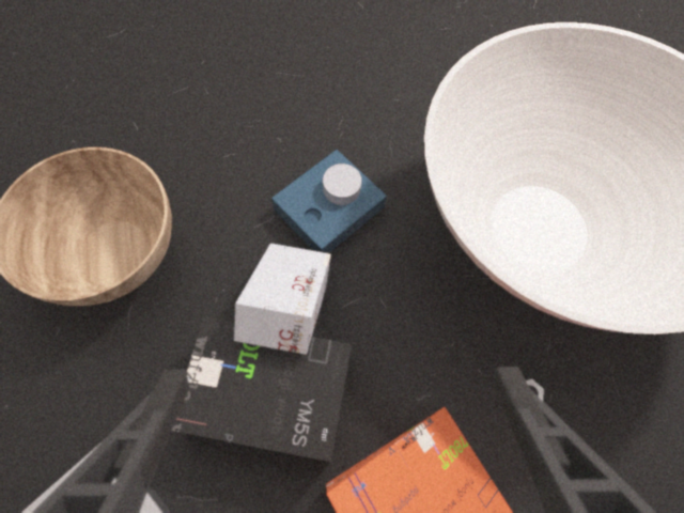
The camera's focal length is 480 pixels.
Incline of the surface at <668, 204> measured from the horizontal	53 deg
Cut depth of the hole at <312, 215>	0.004m
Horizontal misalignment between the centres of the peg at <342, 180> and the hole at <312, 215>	0.031m
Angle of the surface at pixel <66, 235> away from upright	44 deg
